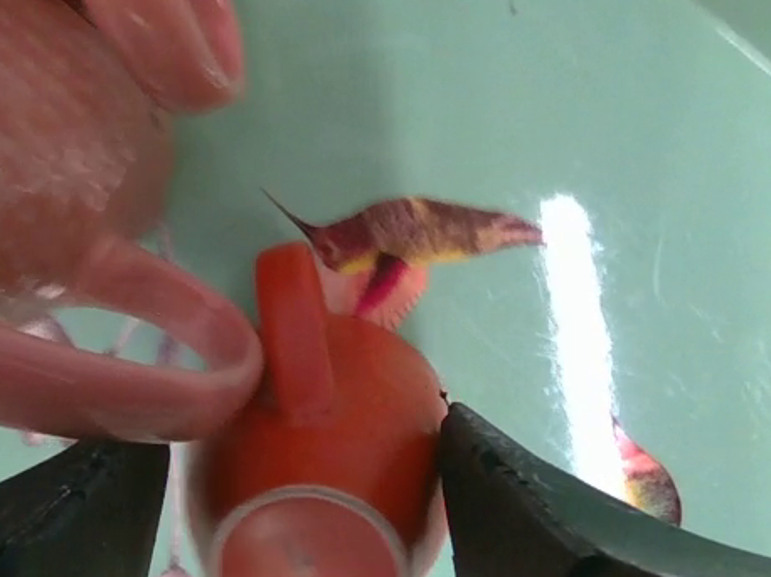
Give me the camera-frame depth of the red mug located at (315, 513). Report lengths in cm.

I'd say 11.8 cm.

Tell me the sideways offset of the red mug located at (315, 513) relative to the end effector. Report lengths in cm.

0.3 cm to the right or so.

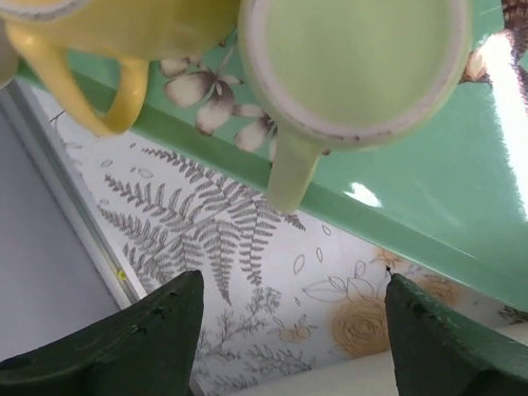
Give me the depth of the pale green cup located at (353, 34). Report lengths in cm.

I'd say 11.7 cm.

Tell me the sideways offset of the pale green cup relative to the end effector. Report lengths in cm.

1.6 cm to the right or so.

